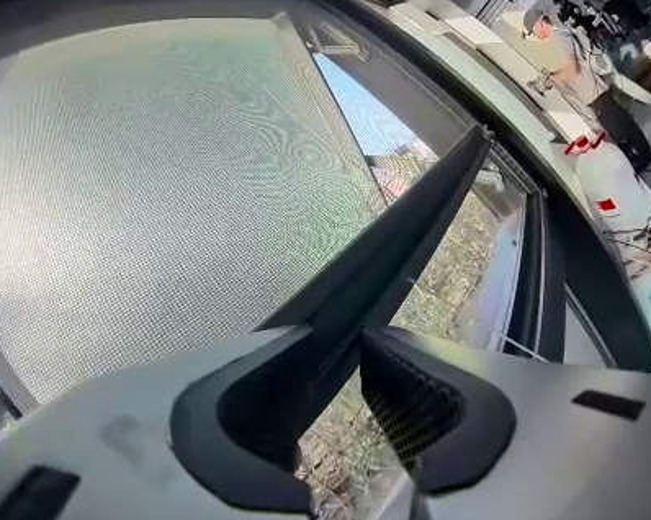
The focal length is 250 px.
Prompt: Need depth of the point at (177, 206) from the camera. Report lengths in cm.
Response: Approximately 36.4 centimeters

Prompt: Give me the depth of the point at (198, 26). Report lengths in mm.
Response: Approximately 352 millimeters

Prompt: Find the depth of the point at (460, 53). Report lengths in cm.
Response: Approximately 123.4 centimeters

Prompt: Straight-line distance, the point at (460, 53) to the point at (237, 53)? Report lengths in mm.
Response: Approximately 1751 millimeters

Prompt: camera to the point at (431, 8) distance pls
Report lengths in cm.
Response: Approximately 170.8 centimeters

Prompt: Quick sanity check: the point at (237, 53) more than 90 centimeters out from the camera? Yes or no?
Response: No

